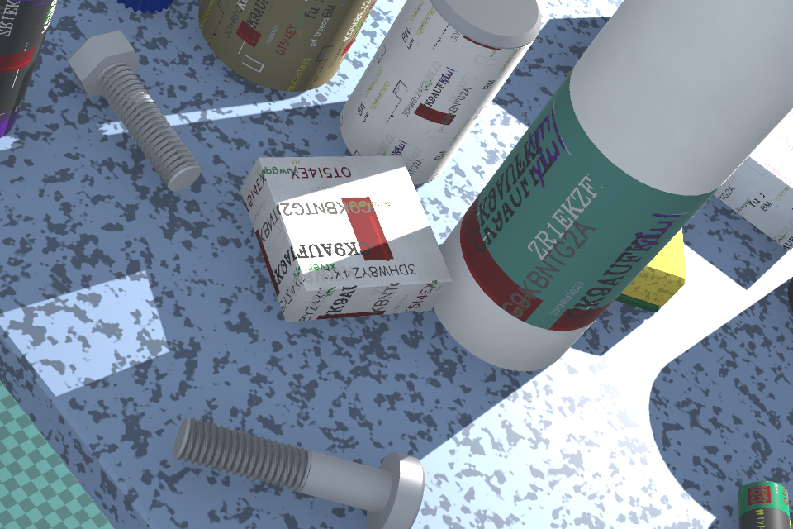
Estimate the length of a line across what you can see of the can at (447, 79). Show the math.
Physical size ≈ 6.4 cm
Edge pixels: (384, 38), (487, 106)
Apparent size = √((487 - 384)² + (106 - 38)²) = 123 px
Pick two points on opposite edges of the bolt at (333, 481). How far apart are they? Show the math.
Physical size ≈ 11.2 cm
Edge pixels: (173, 454), (422, 497)
Apparent size = √((422 - 173)² + (497 - 454)²) = 253 px
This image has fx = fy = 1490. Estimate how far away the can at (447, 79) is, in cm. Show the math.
Depth = focal length · physical size / apparent size = 1490 · 6.4 / 123 = 77.5 cm
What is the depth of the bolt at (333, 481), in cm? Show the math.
Depth = focal length · physical size / apparent size = 1490 · 11.2 / 253 = 66.0 cm
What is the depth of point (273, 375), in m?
0.713
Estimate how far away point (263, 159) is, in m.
0.751
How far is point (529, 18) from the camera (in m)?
0.754
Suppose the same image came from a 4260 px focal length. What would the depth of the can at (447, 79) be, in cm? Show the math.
Depth = focal length · physical size / apparent size = 4260 · 6.4 / 123 = 221.7 cm
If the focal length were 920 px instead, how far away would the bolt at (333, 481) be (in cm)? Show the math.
Depth = focal length · physical size / apparent size = 920 · 11.2 / 253 = 40.7 cm
